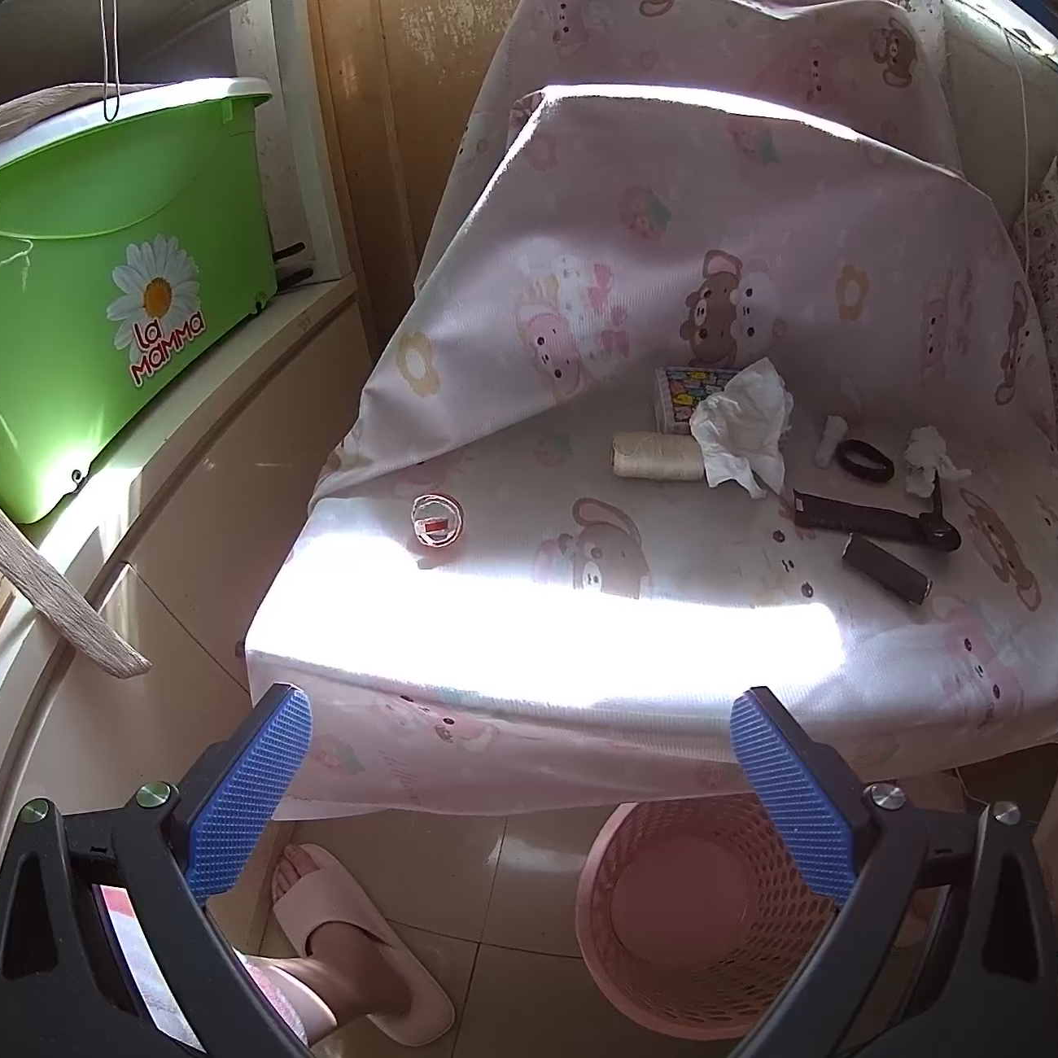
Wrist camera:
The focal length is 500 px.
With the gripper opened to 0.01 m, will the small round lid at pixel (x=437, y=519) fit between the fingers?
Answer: nope
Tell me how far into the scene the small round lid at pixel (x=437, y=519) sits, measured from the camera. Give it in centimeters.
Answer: 23.3
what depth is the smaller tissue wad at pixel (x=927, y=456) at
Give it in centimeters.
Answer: 23.7
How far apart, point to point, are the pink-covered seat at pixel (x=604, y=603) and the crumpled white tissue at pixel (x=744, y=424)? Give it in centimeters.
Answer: 11.9
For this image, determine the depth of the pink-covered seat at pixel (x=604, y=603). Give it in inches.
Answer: 8.1
